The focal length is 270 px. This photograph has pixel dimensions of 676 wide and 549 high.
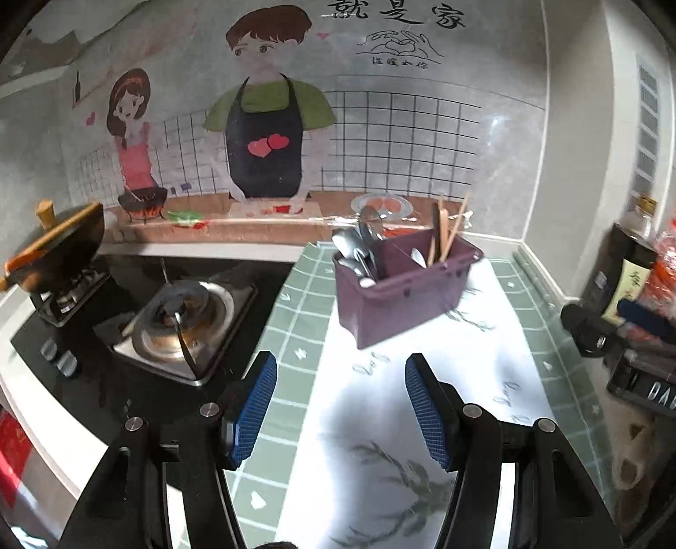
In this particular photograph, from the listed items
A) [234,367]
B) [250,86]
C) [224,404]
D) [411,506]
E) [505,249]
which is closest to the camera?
[224,404]

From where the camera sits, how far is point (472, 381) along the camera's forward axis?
28.4cm

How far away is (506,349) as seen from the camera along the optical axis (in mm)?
319

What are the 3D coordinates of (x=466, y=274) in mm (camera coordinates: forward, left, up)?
(358, -184, 1)

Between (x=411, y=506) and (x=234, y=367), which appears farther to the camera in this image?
(x=234, y=367)

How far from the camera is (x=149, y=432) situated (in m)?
0.057

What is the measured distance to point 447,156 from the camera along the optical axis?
0.433 m

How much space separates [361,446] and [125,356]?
34.7 centimetres

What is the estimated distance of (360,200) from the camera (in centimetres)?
51.0

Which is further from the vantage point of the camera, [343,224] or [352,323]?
[343,224]

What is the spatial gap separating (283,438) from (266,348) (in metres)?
0.121

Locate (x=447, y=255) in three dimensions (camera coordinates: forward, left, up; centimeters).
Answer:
(38.3, -16.4, 3.0)

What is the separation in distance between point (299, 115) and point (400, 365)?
445mm

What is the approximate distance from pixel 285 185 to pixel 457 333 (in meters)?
0.411

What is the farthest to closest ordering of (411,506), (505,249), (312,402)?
(505,249)
(312,402)
(411,506)

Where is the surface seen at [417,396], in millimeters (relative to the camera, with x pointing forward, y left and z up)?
(93, -31, -46)

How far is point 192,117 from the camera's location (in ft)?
1.463

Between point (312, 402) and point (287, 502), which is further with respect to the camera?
point (312, 402)

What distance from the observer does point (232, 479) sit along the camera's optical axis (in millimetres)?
189

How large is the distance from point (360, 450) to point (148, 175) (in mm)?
728

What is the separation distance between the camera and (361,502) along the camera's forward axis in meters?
0.179

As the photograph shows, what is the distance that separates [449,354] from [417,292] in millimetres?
95

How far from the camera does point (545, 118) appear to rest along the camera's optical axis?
1.112 feet
